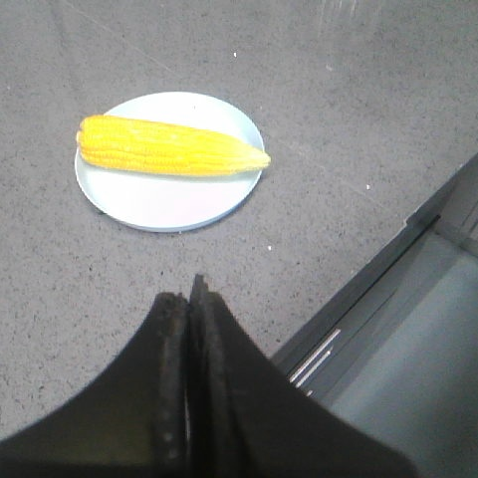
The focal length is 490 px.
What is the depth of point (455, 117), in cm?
51.3
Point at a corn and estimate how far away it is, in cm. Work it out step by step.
Location: (114, 141)
Opposite edges: (76, 137), (269, 162)
Size in the image = sqrt((269 - 76)^2 + (162 - 137)^2) = 195 px
Actual size: about 18.0 cm
Distance = focal length * actual size / size in the image = 490 * 18.0 / 195 = 45.2 cm
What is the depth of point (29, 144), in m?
0.518
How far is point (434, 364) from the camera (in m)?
1.193
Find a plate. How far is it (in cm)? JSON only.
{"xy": [155, 203], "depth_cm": 45.3}
